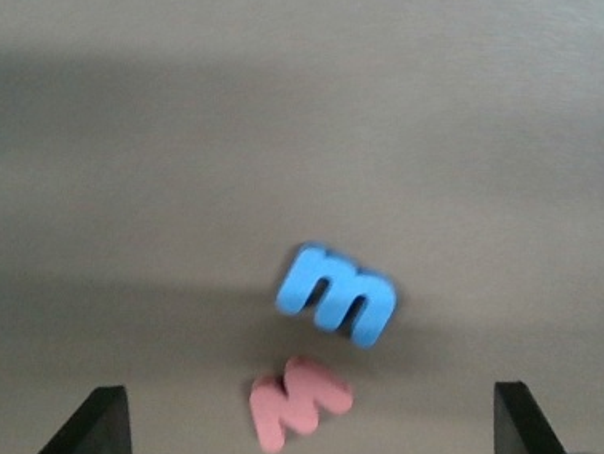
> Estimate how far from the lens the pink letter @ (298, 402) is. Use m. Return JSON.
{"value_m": 0.219}
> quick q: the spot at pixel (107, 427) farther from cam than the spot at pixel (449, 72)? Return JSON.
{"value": false}
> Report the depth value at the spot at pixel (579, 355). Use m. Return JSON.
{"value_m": 0.219}
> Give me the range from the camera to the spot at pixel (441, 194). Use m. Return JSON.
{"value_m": 0.204}
